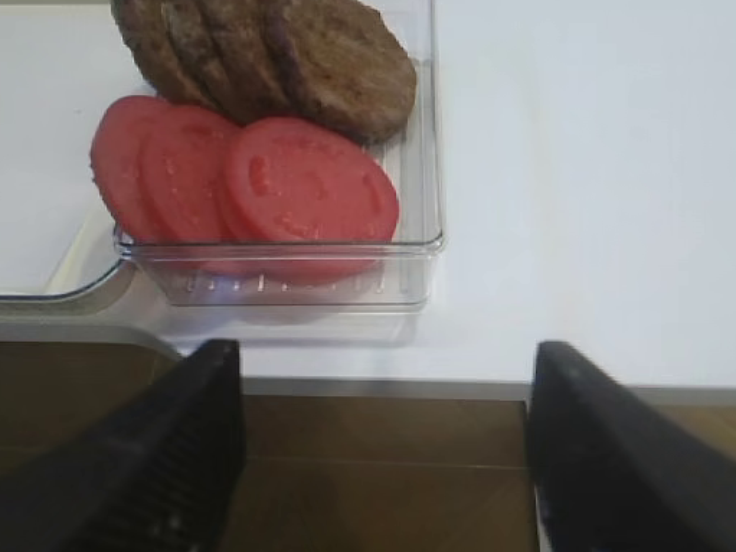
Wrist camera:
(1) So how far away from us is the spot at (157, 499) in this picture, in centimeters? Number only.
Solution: 8.7
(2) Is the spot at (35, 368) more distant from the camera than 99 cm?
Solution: yes
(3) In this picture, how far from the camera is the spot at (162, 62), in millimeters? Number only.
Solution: 320
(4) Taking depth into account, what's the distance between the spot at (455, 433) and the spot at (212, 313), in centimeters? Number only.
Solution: 91.5
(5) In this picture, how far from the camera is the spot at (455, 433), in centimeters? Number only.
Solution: 117.5
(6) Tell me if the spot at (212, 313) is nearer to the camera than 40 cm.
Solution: yes
